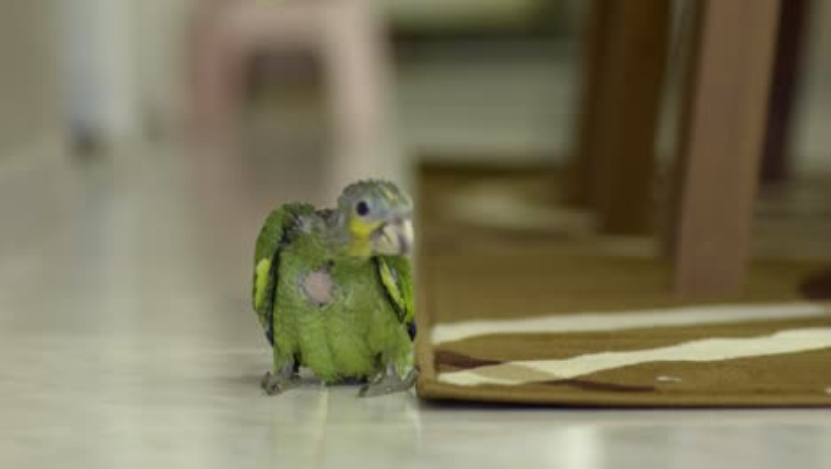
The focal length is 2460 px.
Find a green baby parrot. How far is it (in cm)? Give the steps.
Pixel: (340, 290)
Edge pixels: (334, 382), (347, 187)
Size in pixels = √((347 - 334)² + (382 - 187)²) = 195 px
Physical size ≈ 15.5 cm
Depth = focal length × physical size / size in pixels = 2460 × 15.5 / 195 = 195.5 cm
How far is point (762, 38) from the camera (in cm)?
238.2
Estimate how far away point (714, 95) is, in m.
2.40
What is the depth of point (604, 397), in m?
1.94
